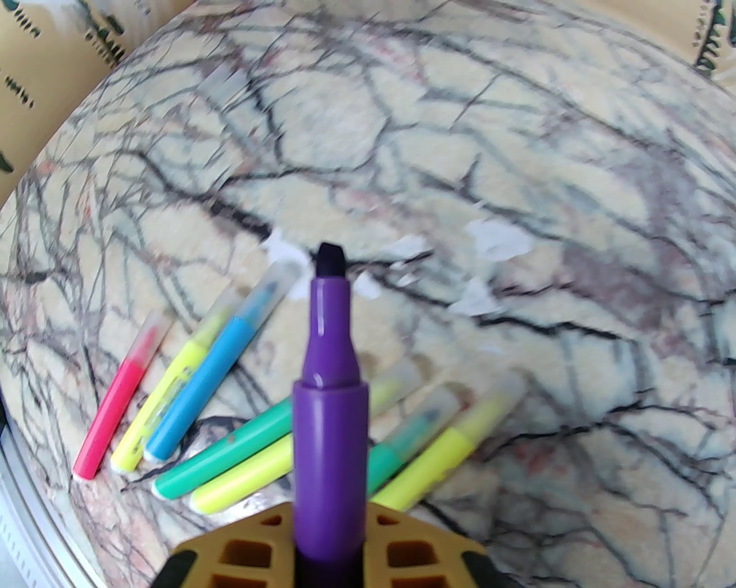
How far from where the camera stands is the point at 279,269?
0.21 meters

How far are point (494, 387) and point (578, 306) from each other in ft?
0.20

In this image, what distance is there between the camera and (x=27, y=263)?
31.0 cm

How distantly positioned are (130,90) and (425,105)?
1.207 feet

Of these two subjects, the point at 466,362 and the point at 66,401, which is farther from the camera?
the point at 66,401

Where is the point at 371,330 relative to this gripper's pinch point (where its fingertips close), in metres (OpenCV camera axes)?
(0.018, -0.033, 0.099)

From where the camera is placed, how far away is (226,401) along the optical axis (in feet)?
0.64

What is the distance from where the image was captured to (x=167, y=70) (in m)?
0.36

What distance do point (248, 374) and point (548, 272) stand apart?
16.5 cm

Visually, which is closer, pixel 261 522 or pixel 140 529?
pixel 261 522

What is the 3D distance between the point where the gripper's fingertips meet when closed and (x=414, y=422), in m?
0.08

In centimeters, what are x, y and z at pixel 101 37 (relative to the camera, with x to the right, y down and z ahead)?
(-38.5, -43.6, 43.3)

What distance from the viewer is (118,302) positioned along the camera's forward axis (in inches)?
9.59

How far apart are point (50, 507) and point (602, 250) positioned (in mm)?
415

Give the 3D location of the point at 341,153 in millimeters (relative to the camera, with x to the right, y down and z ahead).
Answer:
(6, -92, 236)

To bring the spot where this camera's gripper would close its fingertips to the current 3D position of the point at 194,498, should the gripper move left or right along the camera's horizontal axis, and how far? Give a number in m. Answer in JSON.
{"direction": "left", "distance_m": 0.071}

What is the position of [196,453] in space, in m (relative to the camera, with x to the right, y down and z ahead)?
(-0.073, 0.085, 0.189)

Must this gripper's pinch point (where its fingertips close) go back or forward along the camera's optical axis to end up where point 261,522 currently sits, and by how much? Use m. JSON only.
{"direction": "back", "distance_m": 0.017}

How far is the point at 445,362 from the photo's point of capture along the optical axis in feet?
0.57

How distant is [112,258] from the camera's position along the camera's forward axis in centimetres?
26.3

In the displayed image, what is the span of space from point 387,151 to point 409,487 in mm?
189

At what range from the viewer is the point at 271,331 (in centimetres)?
20.3

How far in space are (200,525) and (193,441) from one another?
0.160ft

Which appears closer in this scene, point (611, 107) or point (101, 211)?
point (611, 107)

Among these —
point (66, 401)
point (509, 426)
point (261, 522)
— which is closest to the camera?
point (261, 522)

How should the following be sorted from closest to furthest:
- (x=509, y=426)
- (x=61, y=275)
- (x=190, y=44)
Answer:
(x=509, y=426), (x=61, y=275), (x=190, y=44)

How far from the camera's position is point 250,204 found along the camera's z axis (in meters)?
0.24
